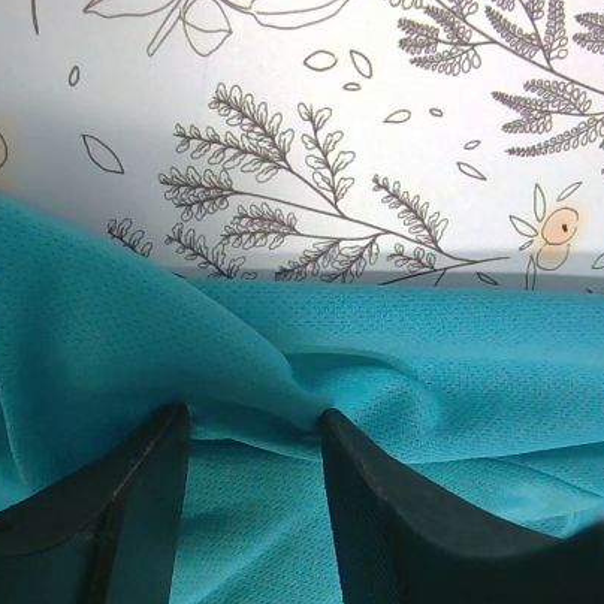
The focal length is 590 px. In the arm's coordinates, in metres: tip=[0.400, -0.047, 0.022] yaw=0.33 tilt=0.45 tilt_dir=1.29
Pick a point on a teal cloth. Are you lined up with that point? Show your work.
Teal cloth: pixel (14, 341)
Where the gripper would land: (250, 418)
Gap right in the image ≈ -0.050 m
Gap up in the image ≈ 0.033 m
Image right, in the arm's axes = (cos(yaw), sin(yaw)) = (cos(0.33), sin(0.33)) = (0.946, 0.324)
Image up, in the arm's axes = (-sin(yaw), cos(yaw)) = (-0.324, 0.946)
Move = gap right × image right + gap up × image up = -0.050 × (0.946, 0.324) + 0.033 × (-0.324, 0.946) = (-0.058, 0.015) m
New position = tip + move = (0.400, -0.047) + (-0.058, 0.015) = (0.342, -0.032) m
Length of the move = √((-0.058)² + 0.015²) = 0.060 m
Lined up (within 0.02 m)? 0.060 ≥ 0.02, so no
